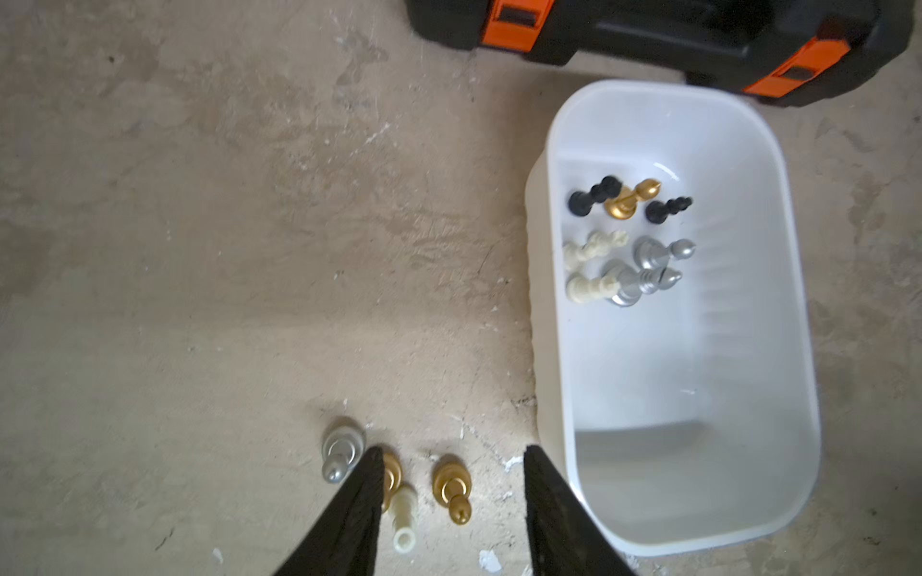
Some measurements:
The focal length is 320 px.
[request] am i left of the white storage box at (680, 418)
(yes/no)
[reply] yes
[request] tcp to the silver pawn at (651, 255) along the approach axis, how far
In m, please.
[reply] 0.162 m
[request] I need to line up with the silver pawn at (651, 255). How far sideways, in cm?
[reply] right 14.5 cm
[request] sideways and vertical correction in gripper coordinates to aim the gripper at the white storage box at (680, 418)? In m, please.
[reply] right 0.169 m / down 0.110 m
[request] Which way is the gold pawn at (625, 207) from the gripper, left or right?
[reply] right
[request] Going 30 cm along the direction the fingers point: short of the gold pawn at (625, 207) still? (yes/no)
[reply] no
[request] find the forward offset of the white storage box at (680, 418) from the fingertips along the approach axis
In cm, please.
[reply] 11.3 cm
